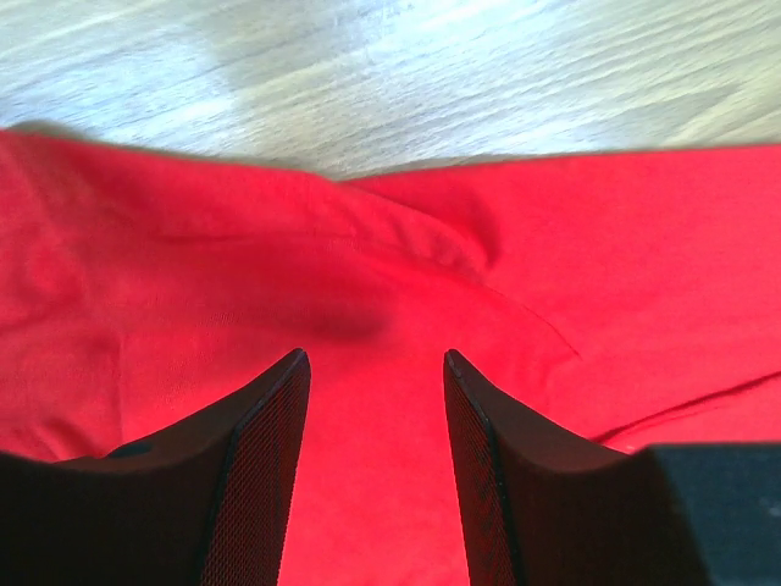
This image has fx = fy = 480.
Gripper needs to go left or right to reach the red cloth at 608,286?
right
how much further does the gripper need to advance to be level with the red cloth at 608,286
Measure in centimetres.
6.1 centimetres
